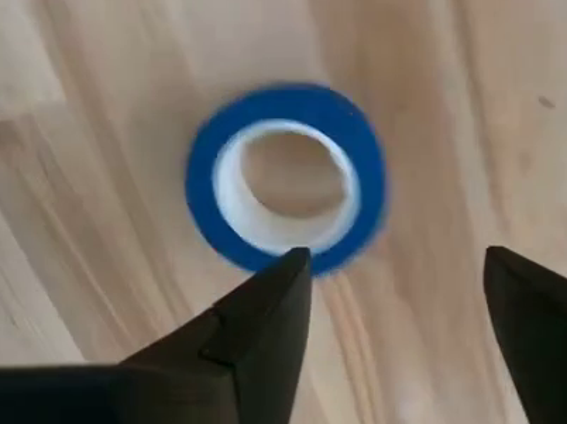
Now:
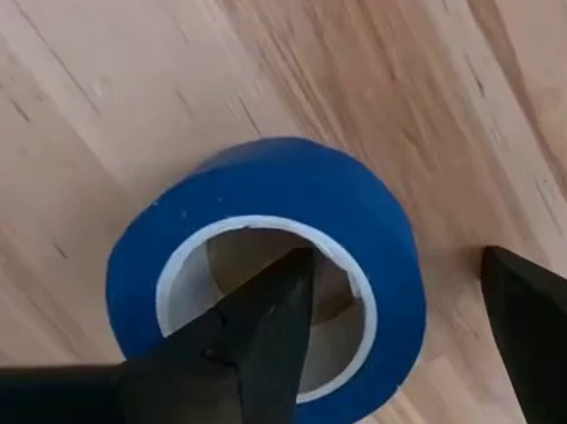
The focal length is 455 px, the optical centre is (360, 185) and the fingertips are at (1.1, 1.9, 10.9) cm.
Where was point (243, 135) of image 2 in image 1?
[293, 78]
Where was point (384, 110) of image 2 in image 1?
[389, 86]
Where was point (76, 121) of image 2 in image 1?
[182, 40]
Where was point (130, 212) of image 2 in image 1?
[199, 111]
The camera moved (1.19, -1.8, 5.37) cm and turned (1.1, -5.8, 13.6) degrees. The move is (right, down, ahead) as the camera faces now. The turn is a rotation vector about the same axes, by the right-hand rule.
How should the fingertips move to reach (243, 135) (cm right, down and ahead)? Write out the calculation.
In image 1: (293, 78)
Lens distortion: small
Without the rotation = (293, 78) rotated by (-1.1, 5.8, -13.6) degrees = (317, 101)
Parallax in x = 317 − 243 = 74 px
Pixels from centre = 317 − 360 = -43 px
Depth = (focal length × move right − pixels from centre × move ahead) / parallax = (455 × 1.19 − (-43) × 5.37) / 74 = (541.45 − (-230.91)) / 74 = 772.36 / 74 = 10.4 cm
Right of the camera = (x − centre x) × depth / focal length = (243 − 360) × 10.4 / 455 = -2.7 cm
Down from the camera = (y − centre y) × depth / focal length = (135 − 185) × 10.4 / 455 = -1.1 cm
From the fingertips = (right, down, depth) − fingertips = (-2.7, -1.1, 10.4) − (1.1, 1.9, 10.9) = (-3.8, -3.0, -0.5) cm
Between the fingers? no
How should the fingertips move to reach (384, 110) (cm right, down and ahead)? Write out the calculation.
In image 1: (389, 86)
Lens distortion: small
Without the rotation = (389, 86) rotated by (-1.1, 5.8, -13.6) degrees = (412, 85)
Parallax in x = 412 − 384 = 28 px
Pixels from centre = 412 − 360 = 52 px
Depth = (focal length × move right − pixels from centre × move ahead) / parallax = (455 × 1.19 − 52 × 5.37) / 28 = (541.45 − 279.24) / 28 = 262.21 / 28 = 9.4 cm
Right of the camera = (x − centre x) × depth / focal length = (384 − 360) × 9.4 / 455 = 0.5 cm
Down from the camera = (y − centre y) × depth / focal length = (110 − 185) × 9.4 / 455 = -1.5 cm
From the fingertips = (right, down, depth) − fingertips = (0.5, -1.5, 9.4) − (1.1, 1.9, 10.9) = (-0.6, -3.4, -1.5) cm
Between the fingers? no
